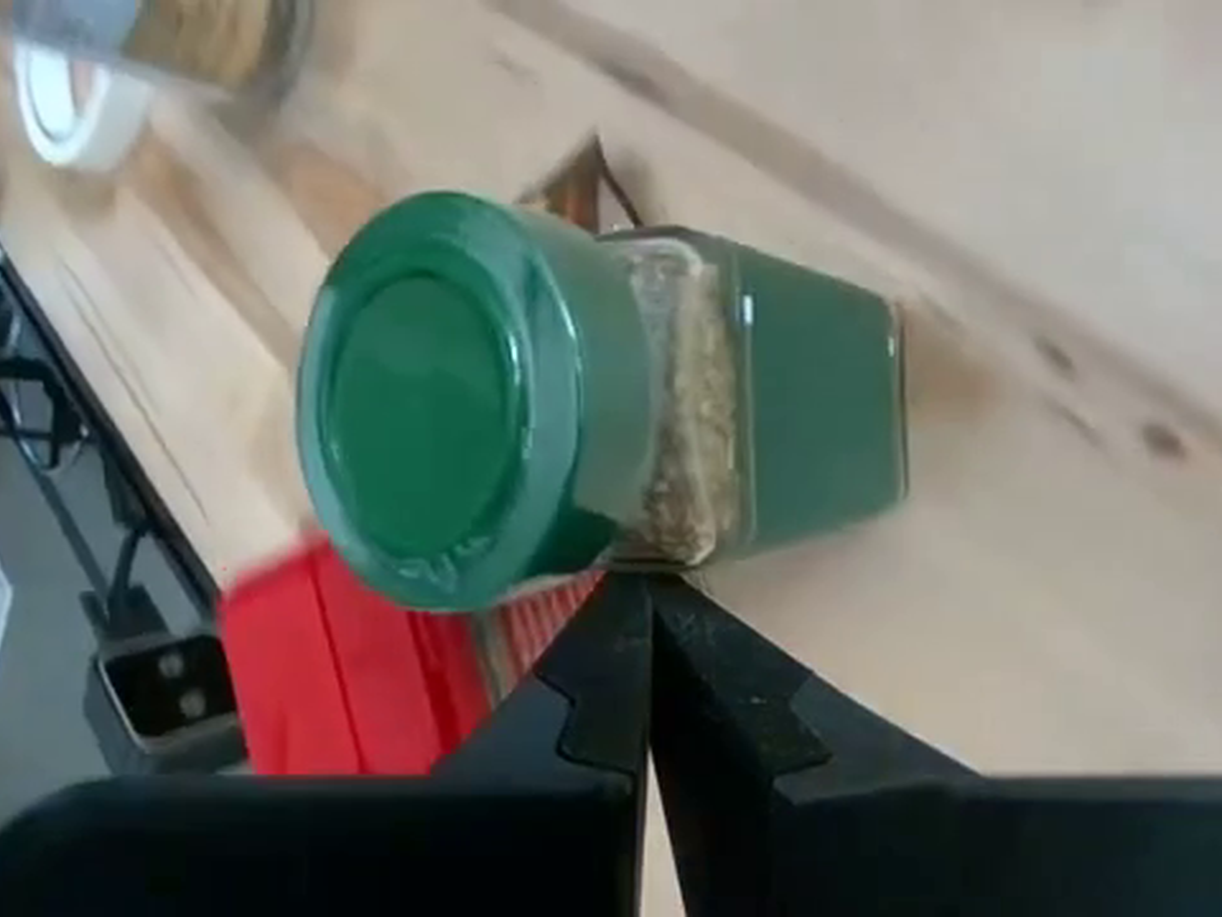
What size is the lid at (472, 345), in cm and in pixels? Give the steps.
Real span ≈ 4.4 cm
Endpoints: (472, 199), (472, 610)
Apparent span = 610 - 199 = 411 px
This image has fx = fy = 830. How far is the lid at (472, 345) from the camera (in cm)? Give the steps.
Depth = focal length * real span / apparent span = 830 * 4.4 / 411 = 8.9 cm
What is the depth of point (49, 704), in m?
2.257
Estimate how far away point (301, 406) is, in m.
0.105
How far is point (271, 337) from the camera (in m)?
0.294
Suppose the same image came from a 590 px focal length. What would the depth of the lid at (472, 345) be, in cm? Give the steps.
Depth = focal length * real span / apparent span = 590 * 4.4 / 411 = 6.3 cm
